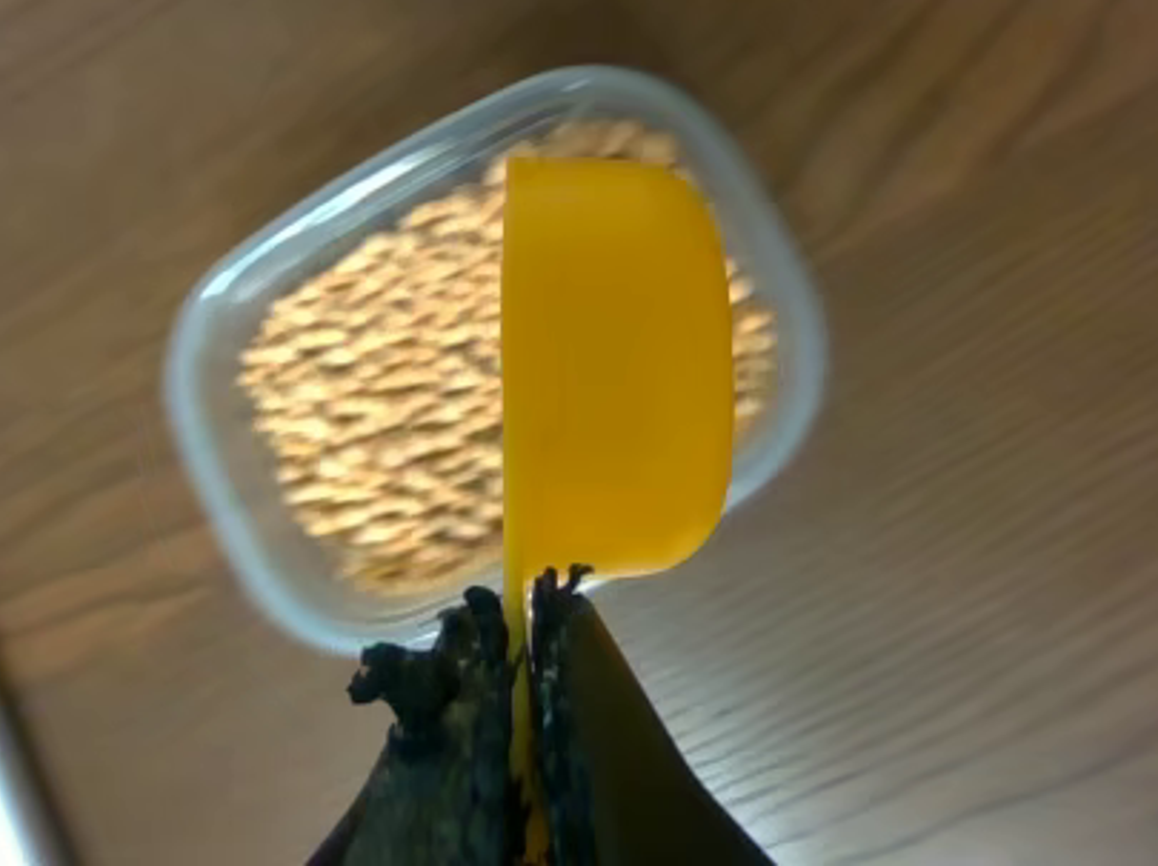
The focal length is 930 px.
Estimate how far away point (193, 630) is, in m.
0.326
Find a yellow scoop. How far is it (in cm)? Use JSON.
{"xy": [613, 261], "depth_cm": 10.3}
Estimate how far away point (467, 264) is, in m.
0.254
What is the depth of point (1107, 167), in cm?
27.0
